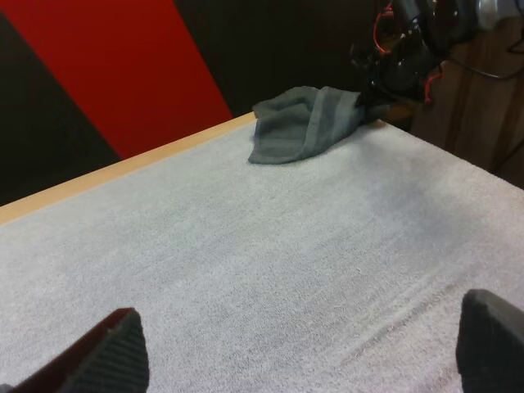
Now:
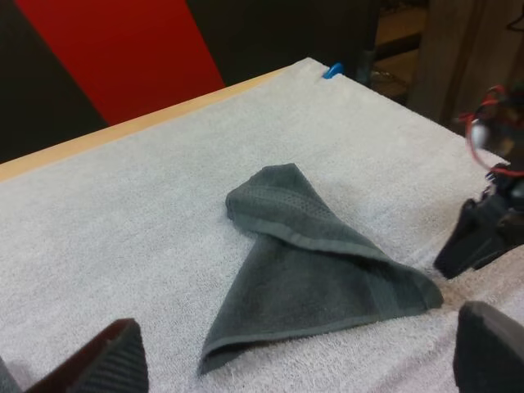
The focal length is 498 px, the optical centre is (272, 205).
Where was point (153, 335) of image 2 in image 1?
[165, 367]
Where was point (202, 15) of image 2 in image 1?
[209, 48]
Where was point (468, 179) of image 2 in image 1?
[473, 203]
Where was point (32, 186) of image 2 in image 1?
[46, 221]
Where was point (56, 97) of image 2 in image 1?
[69, 132]
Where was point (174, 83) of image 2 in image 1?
[183, 115]
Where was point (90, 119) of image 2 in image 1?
[101, 152]
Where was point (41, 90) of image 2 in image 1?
[54, 126]
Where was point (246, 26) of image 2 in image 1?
[251, 58]
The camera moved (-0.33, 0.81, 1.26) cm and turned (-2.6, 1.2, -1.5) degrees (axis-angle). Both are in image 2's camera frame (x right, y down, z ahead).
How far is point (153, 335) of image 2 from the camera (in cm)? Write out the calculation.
In image 1: (165, 367)
Lens distortion: small
Corrected for the turn = (165, 367) rotated by (2.6, -1.2, 1.5) degrees = (152, 340)
Shift in y = 340 - 335 = 5 px, too small to triangulate
Depth by eye: about 48.7 cm
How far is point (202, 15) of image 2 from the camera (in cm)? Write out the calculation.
In image 1: (209, 48)
Lens distortion: small
Corrected for the turn = (209, 48) rotated by (2.6, -1.2, 1.5) degrees = (202, 21)
Shift in y = 21 - 15 = 6 px, too small to triangulate
Depth by eye: about 117.3 cm
